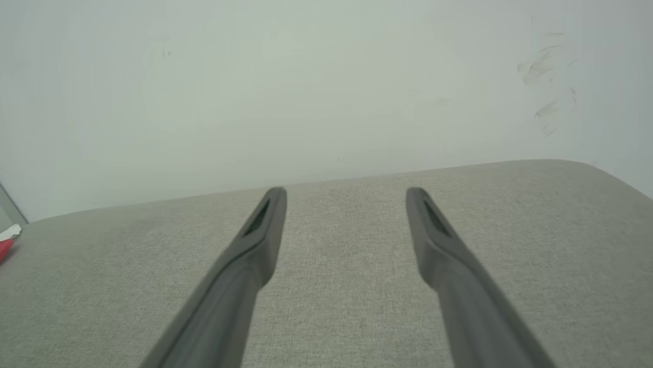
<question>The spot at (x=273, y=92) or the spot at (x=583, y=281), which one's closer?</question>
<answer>The spot at (x=583, y=281).</answer>
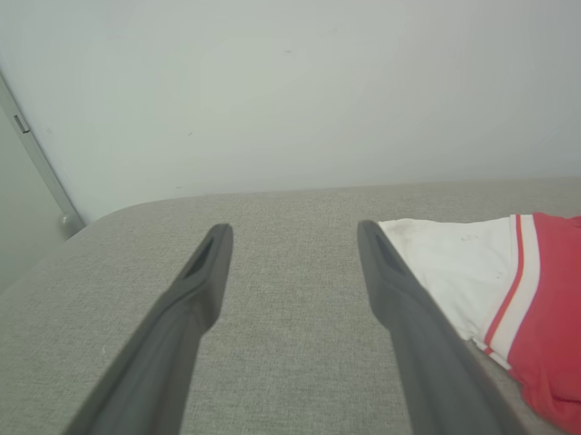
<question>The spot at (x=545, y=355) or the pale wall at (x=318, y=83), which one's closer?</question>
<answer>The spot at (x=545, y=355).</answer>
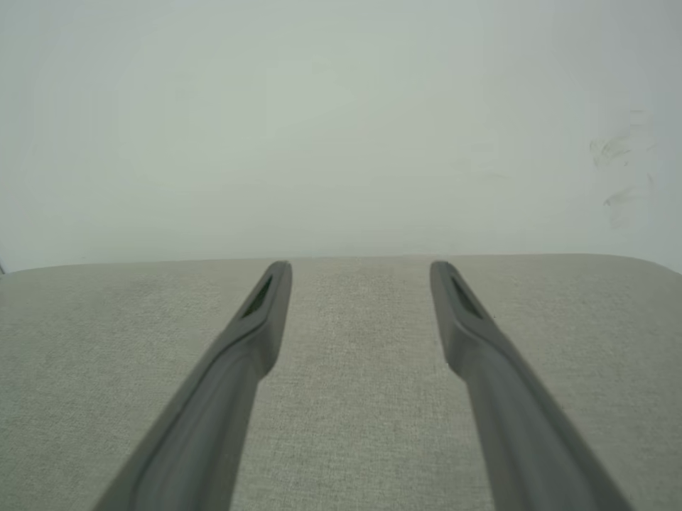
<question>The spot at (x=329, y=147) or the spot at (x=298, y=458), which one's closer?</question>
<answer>The spot at (x=298, y=458).</answer>
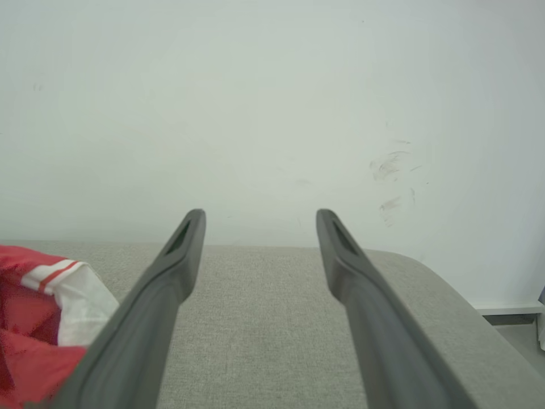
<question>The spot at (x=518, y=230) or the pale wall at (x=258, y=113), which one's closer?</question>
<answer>The pale wall at (x=258, y=113).</answer>
